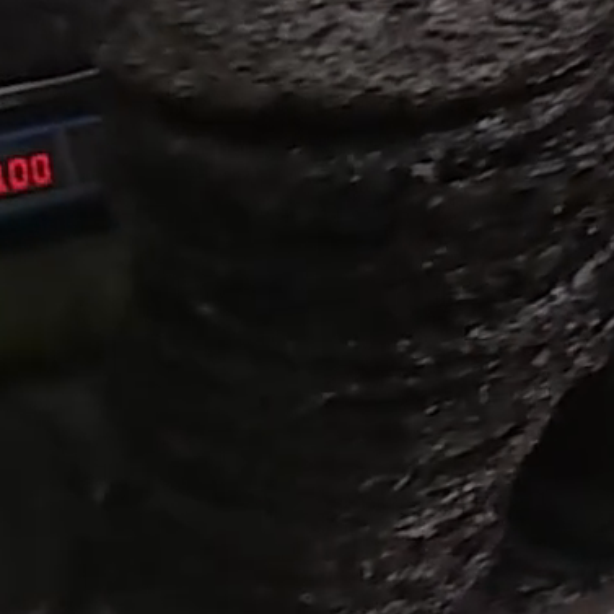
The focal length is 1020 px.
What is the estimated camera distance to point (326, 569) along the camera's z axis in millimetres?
478

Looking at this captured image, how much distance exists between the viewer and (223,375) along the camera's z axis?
0.418m

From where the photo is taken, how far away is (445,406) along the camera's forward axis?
397mm

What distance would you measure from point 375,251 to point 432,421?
71 mm

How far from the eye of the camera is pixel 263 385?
0.407 m

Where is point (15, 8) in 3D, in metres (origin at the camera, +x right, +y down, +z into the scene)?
(-0.176, -0.177, 0.649)

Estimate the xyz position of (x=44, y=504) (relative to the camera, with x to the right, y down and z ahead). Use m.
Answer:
(-0.145, 0.109, 0.555)

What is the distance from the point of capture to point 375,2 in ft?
1.347

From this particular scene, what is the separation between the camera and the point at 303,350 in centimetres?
39.5

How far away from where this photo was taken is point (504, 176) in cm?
35.6

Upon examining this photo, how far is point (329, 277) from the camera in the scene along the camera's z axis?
387 mm

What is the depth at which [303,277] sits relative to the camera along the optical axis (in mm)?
388

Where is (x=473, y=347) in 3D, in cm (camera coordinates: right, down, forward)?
(6.3, 1.6, 38.4)
